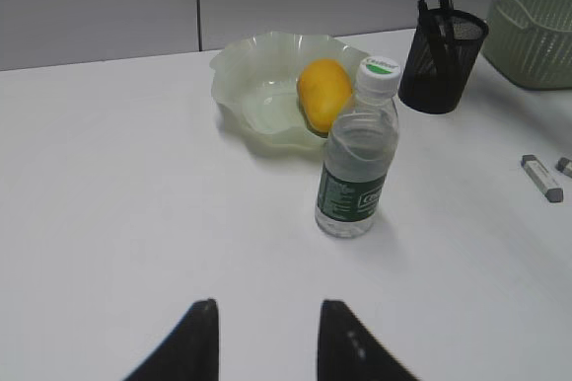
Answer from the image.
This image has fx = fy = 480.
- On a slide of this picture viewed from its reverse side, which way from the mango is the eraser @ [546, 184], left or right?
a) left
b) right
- a
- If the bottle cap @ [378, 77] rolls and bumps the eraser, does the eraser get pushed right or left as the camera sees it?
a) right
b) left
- a
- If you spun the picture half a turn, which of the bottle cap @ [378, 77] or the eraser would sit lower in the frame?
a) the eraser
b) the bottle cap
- b
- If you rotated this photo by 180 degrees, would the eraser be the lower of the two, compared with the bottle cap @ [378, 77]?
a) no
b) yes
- a
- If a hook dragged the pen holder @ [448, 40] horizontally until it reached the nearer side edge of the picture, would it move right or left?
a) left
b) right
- b
